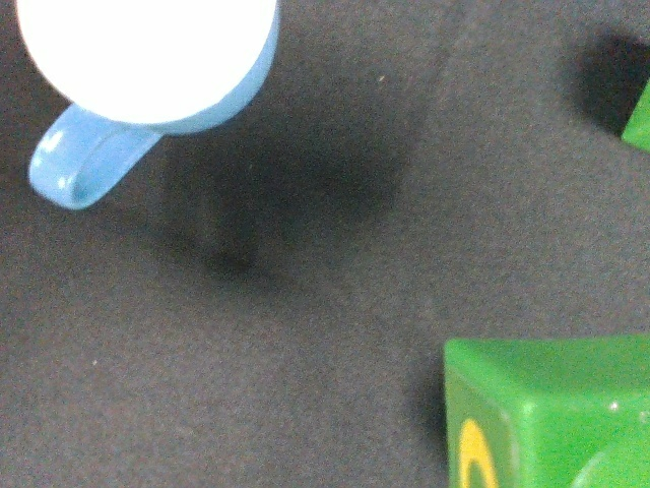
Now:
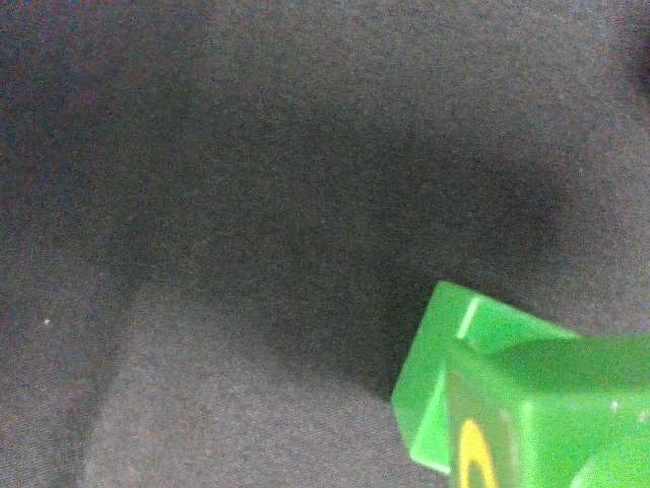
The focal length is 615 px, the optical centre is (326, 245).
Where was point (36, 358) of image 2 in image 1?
[368, 106]
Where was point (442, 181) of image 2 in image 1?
out of view
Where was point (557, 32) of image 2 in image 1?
out of view
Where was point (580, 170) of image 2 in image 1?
out of view
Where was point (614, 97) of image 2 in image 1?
out of view
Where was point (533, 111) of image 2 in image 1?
out of view
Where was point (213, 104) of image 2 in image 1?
out of view
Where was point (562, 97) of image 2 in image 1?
out of view
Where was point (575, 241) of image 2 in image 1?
out of view
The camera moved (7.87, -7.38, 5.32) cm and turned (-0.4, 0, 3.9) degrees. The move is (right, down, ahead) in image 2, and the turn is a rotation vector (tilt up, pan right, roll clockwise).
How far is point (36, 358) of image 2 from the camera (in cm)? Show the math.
Same point in image 1: (368, 106)
Lens distortion: small
With the camera's turn undone = (368, 106) rotated by (0.4, 0, -3.9) degrees = (358, 99)
Shift in x = 358 - 36 = 322 px
Pixels from centre = 358 - 326 = 32 px
Depth = (focal length * move right - pixels from centre * move ahead) / shift = (615 * 7.87 - 32 * 5.32) / 322 = (4840.05 - 170.24) / 322 = 4669.81 / 322 = 14.5 cm
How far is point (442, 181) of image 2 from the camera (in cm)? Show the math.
Same point in image 1: out of view, so can't triangulate
Estimated depth ~ 14.5 cm
